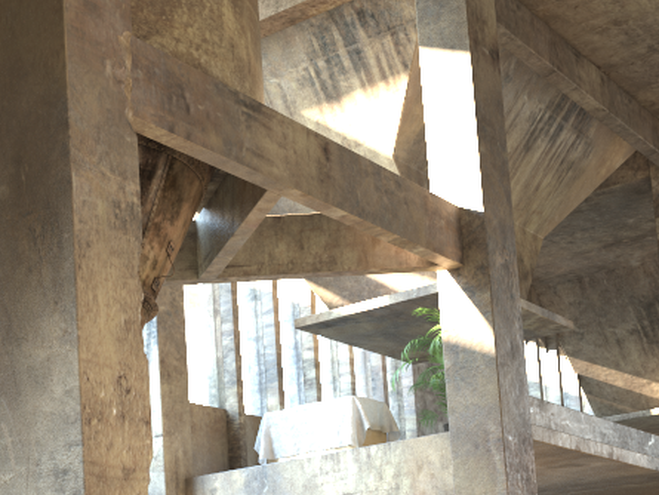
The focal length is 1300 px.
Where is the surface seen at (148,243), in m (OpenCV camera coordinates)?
(-1.57, -0.03, 11.48)

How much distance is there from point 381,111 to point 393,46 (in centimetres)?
81

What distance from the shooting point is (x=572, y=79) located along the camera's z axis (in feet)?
58.5

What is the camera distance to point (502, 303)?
14.2m

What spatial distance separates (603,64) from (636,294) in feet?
27.5

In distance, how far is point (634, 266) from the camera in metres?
25.7

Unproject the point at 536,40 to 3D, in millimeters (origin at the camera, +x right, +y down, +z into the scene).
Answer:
(2508, -2448, 17034)

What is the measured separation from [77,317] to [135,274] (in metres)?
0.65

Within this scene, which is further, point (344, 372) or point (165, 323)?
point (344, 372)

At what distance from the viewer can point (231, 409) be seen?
57.1 ft

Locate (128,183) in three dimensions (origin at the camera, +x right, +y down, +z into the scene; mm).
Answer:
(-1269, -400, 8364)

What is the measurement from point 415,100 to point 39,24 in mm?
8861

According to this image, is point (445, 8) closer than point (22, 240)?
No

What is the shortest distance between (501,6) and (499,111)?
1.71 m

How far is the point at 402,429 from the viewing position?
2147 cm

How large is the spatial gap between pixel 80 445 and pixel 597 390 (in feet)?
70.4

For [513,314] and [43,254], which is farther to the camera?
[513,314]

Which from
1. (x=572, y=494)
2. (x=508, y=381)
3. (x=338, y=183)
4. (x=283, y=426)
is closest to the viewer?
(x=338, y=183)

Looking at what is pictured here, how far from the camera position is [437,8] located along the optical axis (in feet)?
49.9

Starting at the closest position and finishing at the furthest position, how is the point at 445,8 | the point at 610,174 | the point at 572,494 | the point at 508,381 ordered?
the point at 508,381 < the point at 445,8 < the point at 572,494 < the point at 610,174

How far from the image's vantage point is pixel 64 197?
792 cm

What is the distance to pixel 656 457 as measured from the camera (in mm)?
17983

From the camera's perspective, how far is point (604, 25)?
1762 centimetres
